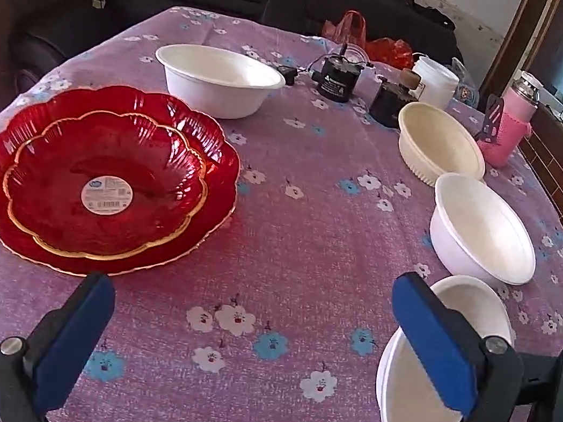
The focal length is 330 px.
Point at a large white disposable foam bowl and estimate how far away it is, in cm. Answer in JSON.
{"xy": [220, 87], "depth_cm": 31.0}
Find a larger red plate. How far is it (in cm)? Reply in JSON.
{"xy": [202, 131], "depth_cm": 28.7}
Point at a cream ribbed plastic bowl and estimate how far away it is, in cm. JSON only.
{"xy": [434, 143], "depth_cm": 44.0}
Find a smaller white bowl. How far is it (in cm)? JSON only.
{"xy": [482, 308], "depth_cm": 19.3}
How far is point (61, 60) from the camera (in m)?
1.06
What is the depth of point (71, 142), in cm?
26.4
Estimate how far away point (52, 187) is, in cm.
23.2
